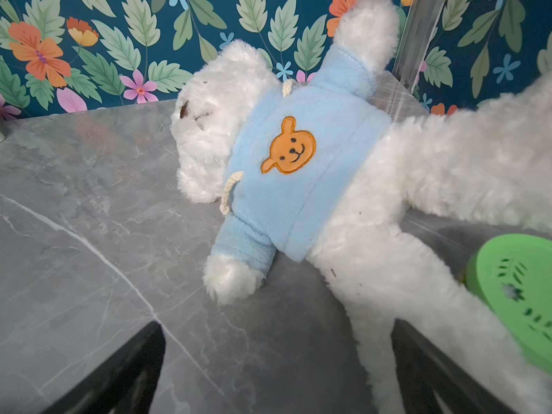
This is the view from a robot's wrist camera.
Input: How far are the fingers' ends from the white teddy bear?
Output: 5.2 inches
